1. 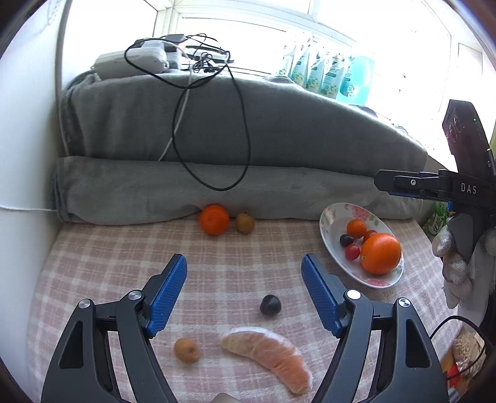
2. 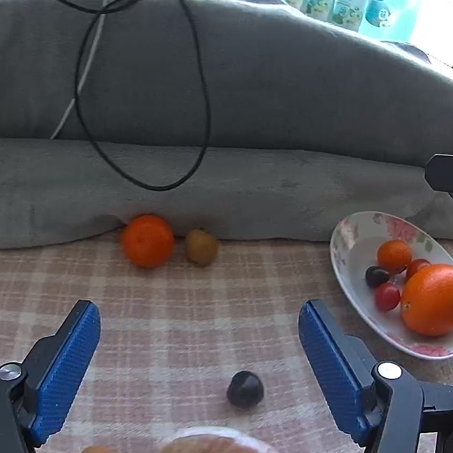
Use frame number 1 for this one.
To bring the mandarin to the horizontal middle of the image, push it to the left.
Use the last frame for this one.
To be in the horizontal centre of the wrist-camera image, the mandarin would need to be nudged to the left.
